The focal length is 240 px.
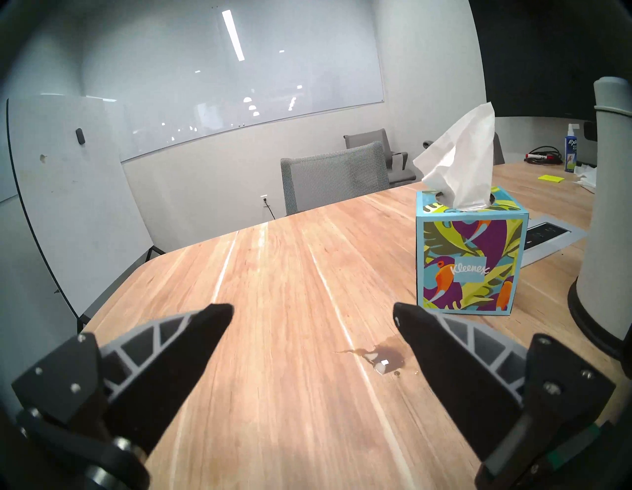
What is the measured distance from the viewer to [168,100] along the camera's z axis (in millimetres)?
1967

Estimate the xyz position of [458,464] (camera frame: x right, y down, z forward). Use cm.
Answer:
(10.7, 16.5, 13.8)

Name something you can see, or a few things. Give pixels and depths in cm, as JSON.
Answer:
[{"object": "spill", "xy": [387, 357], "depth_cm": 24.7}, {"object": "white tissue", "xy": [457, 160], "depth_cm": 23.0}]

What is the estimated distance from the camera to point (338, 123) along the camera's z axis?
2.317 metres

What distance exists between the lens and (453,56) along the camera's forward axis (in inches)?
51.32

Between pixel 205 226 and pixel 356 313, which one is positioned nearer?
pixel 356 313

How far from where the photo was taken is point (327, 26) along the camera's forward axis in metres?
1.980

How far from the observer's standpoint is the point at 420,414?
0.608 feet

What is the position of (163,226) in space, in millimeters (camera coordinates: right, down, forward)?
(-1566, -178, 2354)

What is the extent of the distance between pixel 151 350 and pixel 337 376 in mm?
214

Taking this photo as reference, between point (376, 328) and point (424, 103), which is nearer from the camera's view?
point (376, 328)

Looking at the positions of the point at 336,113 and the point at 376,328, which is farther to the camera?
the point at 336,113

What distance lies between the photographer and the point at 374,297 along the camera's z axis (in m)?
0.343

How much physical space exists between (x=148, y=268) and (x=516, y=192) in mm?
1071

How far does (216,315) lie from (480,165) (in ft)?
0.888

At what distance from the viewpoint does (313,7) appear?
6.202 ft

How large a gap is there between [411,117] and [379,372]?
2.294m

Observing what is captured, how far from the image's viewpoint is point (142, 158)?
2.089 meters
